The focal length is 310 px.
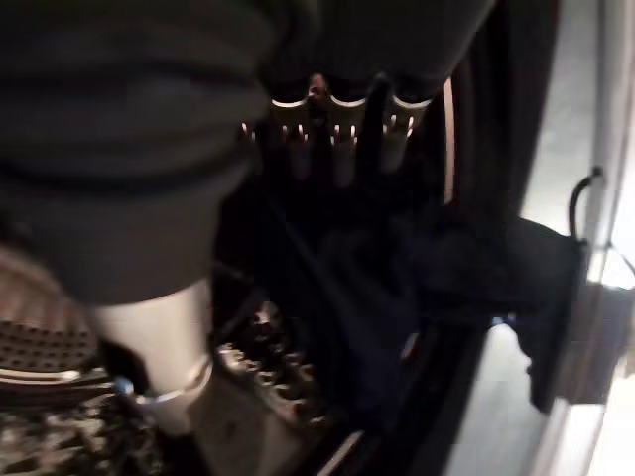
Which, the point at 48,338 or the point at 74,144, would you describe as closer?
the point at 74,144

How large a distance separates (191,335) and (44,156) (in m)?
0.056

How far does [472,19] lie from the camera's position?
63 millimetres

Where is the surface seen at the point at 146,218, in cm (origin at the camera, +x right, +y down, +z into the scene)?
(-3.0, -0.7, 6.0)

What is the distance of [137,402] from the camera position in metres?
0.098

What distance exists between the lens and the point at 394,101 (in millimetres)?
106

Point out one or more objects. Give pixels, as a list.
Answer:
- dark blue cloth (397, 287)

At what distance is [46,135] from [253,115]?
1.34 inches

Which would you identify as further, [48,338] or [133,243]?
[48,338]

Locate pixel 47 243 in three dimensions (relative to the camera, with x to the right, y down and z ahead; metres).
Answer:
(-0.049, -0.002, 0.060)

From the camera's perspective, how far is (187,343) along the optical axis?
0.089 m

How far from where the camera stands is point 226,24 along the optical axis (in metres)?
0.047

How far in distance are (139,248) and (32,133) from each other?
0.026 metres

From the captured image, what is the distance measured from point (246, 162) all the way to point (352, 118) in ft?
0.230

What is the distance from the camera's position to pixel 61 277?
0.067m

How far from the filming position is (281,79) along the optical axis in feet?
0.264

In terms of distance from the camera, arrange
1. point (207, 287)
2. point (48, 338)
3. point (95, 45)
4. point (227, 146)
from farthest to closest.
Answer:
point (48, 338), point (207, 287), point (227, 146), point (95, 45)

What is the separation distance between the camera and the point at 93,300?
7.2cm
